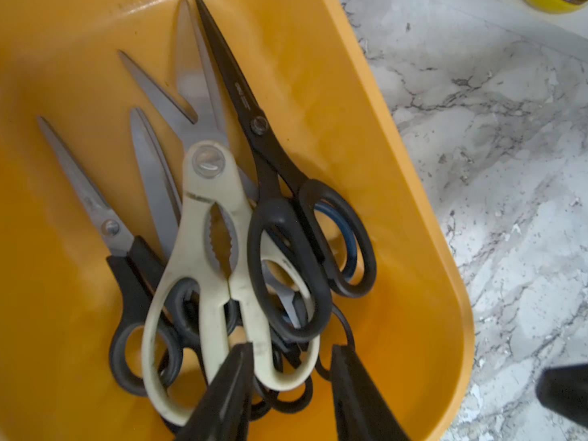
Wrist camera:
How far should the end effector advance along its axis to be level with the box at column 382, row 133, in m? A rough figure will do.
Approximately 0.04 m.
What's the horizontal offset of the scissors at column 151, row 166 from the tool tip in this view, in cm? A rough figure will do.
My estimate is 7 cm to the left.
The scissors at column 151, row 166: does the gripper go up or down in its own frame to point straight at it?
To aim directly at the scissors at column 151, row 166, the end effector must shift, in its own frame, up.
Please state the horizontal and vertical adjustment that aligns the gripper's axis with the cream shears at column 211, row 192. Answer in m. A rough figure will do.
Go 0.03 m to the left and 0.04 m up.
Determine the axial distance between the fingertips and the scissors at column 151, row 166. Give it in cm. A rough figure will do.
Looks like 7 cm.
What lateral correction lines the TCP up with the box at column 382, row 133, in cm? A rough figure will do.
I'd say 3 cm to the right.
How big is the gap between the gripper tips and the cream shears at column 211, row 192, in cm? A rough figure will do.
The gap is 7 cm.
